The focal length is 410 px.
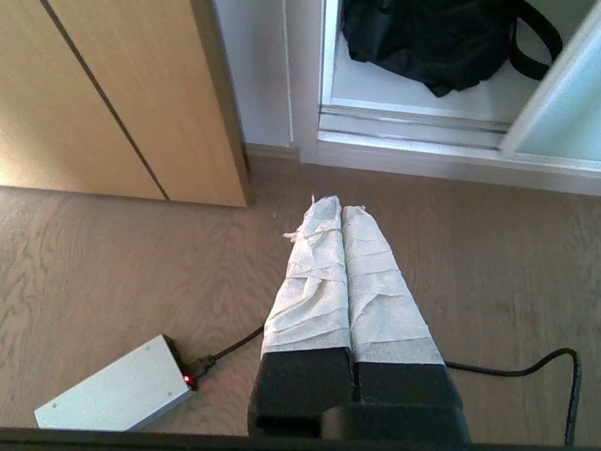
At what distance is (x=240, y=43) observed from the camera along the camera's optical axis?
0.59 metres

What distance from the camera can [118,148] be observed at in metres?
0.65

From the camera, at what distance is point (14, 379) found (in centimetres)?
68.7

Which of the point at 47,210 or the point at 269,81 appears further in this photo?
the point at 47,210

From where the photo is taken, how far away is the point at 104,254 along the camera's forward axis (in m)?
0.78

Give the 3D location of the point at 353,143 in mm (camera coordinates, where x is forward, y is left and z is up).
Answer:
(806, -104, 163)

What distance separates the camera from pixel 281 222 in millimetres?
808

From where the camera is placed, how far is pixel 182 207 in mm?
820

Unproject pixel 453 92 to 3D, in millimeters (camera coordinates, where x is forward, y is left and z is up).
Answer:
(847, -319, 278)

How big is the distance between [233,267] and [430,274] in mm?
370

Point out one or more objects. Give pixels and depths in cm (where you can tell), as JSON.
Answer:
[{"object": "beige wooden cabinet", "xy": [85, 93], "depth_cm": 53.9}, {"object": "black cable", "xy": [576, 378]}, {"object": "red light", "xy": [188, 379], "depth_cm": 63.8}]

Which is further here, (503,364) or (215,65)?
(503,364)

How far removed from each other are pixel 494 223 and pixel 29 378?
0.90 m

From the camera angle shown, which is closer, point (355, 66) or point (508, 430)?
point (508, 430)

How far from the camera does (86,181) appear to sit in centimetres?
76.0

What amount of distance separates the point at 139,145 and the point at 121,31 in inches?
8.65

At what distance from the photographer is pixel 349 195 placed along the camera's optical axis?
2.734 feet

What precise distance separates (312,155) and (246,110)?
0.18m
